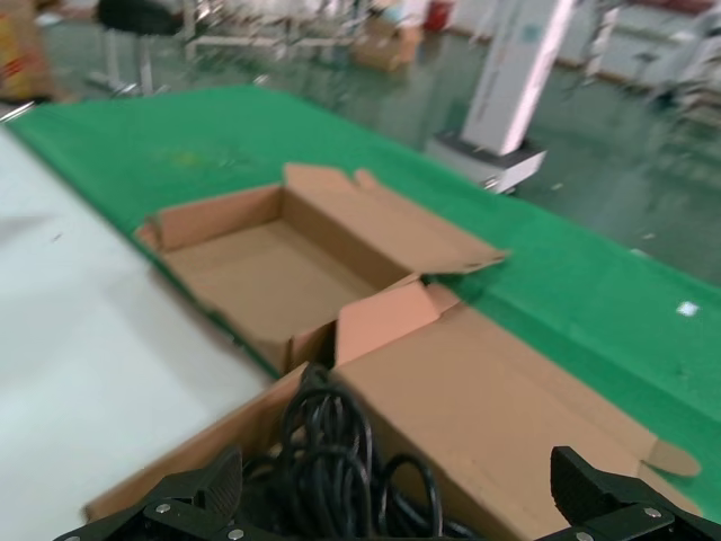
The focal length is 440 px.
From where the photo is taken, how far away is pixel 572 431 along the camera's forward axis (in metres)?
0.405

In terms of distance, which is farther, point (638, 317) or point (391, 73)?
point (391, 73)

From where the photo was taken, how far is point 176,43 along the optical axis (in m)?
4.481

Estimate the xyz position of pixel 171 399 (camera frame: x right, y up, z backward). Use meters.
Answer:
(-0.163, -0.108, -0.376)

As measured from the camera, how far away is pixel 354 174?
76.0 cm

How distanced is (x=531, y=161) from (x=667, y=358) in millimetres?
2282

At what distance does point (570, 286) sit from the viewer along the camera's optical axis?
0.615 metres

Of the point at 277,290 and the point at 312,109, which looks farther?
the point at 312,109

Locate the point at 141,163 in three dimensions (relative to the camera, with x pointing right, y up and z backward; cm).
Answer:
(-34.8, 17.2, -68.8)

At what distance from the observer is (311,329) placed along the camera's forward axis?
1.267 feet

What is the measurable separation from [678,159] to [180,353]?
4668 mm

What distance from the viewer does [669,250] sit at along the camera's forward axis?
8.381 ft

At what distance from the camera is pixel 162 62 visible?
3.937 meters

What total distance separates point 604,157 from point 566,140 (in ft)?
1.174

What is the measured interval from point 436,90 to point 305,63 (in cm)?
139.2

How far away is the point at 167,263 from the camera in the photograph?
0.448 m

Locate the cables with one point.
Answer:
(328, 450)

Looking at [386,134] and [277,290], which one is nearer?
[277,290]
